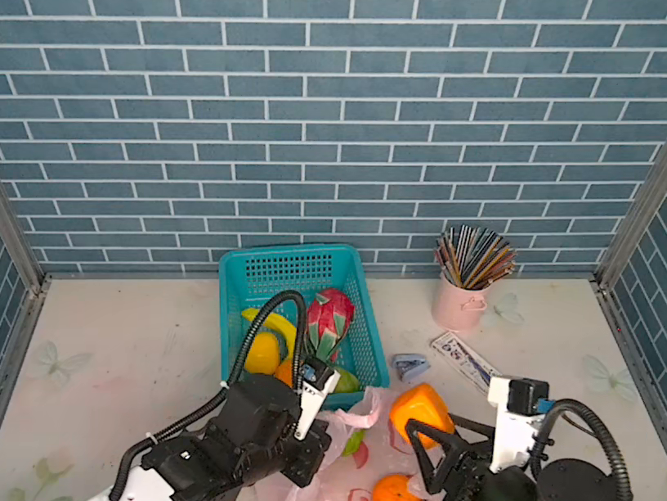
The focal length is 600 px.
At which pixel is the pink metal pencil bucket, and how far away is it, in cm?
(457, 308), 109.1 cm
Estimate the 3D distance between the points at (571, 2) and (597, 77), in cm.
14.1
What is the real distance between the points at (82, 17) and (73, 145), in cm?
22.4
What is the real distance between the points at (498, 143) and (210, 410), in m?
0.729
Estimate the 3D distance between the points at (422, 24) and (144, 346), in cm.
71.1
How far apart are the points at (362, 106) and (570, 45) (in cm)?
32.5
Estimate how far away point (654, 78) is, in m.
0.950
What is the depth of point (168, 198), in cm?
112.7
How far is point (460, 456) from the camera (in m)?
0.575
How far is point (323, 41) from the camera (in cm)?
90.3
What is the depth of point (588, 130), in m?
1.023
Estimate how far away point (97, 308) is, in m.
1.195
